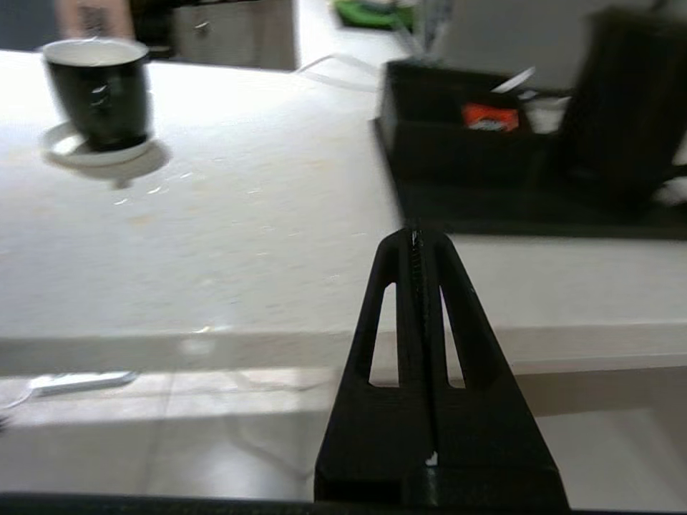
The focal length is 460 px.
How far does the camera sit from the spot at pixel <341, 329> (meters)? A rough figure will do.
0.32 meters
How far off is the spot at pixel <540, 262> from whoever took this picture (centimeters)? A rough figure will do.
40 centimeters
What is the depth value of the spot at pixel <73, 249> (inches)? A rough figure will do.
15 inches
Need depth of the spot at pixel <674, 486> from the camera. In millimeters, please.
654 millimeters
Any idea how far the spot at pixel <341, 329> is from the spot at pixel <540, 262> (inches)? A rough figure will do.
8 inches
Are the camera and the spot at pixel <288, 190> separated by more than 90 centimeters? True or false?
false
